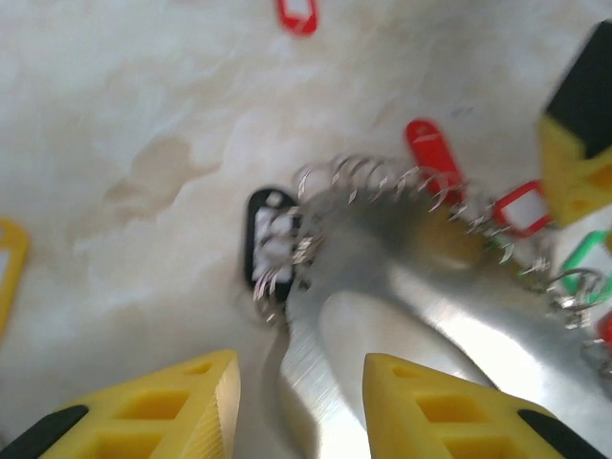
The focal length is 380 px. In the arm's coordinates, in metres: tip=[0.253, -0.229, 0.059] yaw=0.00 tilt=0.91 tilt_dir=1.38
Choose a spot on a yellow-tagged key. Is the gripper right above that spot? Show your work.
Yellow-tagged key: at (13, 238)
Going straight down, the gripper lands at: (271, 380)
Offset right in the picture: about -0.093 m
Offset up in the picture: about 0.043 m
Picture right, in the arm's axes = (cos(yaw), sin(yaw)) = (cos(0.00), sin(0.00)) = (1.000, 0.000)
Picture up, in the arm's axes = (-sin(yaw), cos(yaw)) = (0.000, 1.000)
Move = offset right * picture right + offset up * picture up = -0.093 * (1.000, 0.000) + 0.043 * (0.000, 1.000) = (-0.093, 0.043) m
New position = tip + move = (0.253, -0.229) + (-0.093, 0.043) = (0.160, -0.186) m
Length of the move = sqrt((-0.093)^2 + 0.043^2) = 0.102 m
Lined up (within 0.02 m)? 0.102 >= 0.02, so no
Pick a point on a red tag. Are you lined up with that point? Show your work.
Red tag: at (292, 19)
Going straight down, the gripper lands at: (271, 380)
Offset right in the picture: about 0.002 m
Offset up in the picture: about 0.178 m
Picture right, in the arm's axes = (cos(yaw), sin(yaw)) = (cos(0.00), sin(0.00)) = (1.000, 0.000)
Picture up, in the arm's axes = (-sin(yaw), cos(yaw)) = (0.000, 1.000)
Move = offset right * picture right + offset up * picture up = 0.002 * (1.000, 0.000) + 0.178 * (0.000, 1.000) = (0.002, 0.178) m
New position = tip + move = (0.253, -0.229) + (0.002, 0.178) = (0.255, -0.051) m
Length of the move = sqrt(0.002^2 + 0.178^2) = 0.178 m
Lined up (within 0.02 m)? 0.178 >= 0.02, so no
